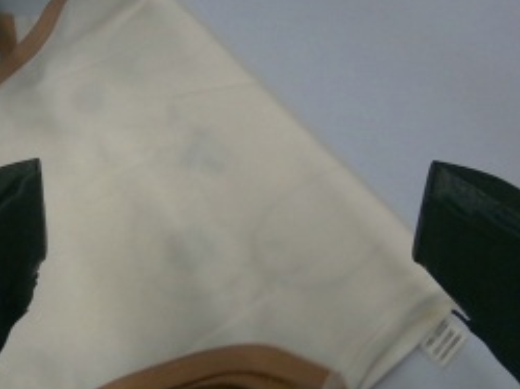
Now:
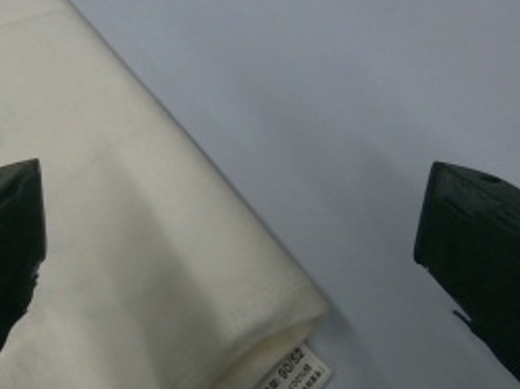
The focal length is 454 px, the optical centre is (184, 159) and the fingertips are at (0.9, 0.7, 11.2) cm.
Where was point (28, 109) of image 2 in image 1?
[239, 148]
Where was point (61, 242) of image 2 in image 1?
[280, 240]
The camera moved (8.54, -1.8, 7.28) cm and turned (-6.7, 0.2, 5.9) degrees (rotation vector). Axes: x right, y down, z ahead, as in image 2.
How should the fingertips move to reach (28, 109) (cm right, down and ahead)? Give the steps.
Match in image 1: (239, 148)
Lens distortion: small
Without the rotation = (239, 148) rotated by (6.7, -0.2, -5.9) degrees = (234, 89)
Disparity in x = 234 − 28 = 206 px
Pixels from centre = 234 − 184 = 50 px
Depth = (focal length × move right − pixels from centre × move ahead) / disparity = (454 × 8.54 − 50 × 7.28) / 206 = (3877.16 − 364) / 206 = 3513.16 / 206 = 17.1 cm
Right of the camera = (x − centre x) × depth / focal length = (28 − 184) × 17.1 / 454 = -5.9 cm
Down from the camera = (y − centre y) × depth / focal length = (109 − 159) × 17.1 / 454 = -1.9 cm
From the fingertips = (right, down, depth) − fingertips = (-5.9, -1.9, 17.1) − (0.9, 0.7, 11.2) = (-6.8, -2.6, 5.9) cm
Between the fingers? no
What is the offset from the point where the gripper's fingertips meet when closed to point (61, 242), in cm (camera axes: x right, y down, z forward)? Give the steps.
Match in image 1: (280, 240)
Lens distortion: small
Without the rotation = (280, 240) rotated by (6.7, -0.2, -5.9) degrees = (282, 176)
Disparity in x = 282 − 61 = 221 px
Pixels from centre = 282 − 184 = 98 px
Depth = (focal length × move right − pixels from centre × move ahead) / disparity = (454 × 8.54 − 98 × 7.28) / 221 = (3877.16 − 713.44) / 221 = 3163.72 / 221 = 14.3 cm
Right of the camera = (x − centre x) × depth / focal length = (61 − 184) × 14.3 / 454 = -3.9 cm
Down from the camera = (y − centre y) × depth / focal length = (242 − 159) × 14.3 / 454 = 2.6 cm
From the fingertips = (right, down, depth) − fingertips = (-3.9, 2.6, 14.3) − (0.9, 0.7, 11.2) = (-4.8, 1.9, 3.1) cm
Between the fingers? no
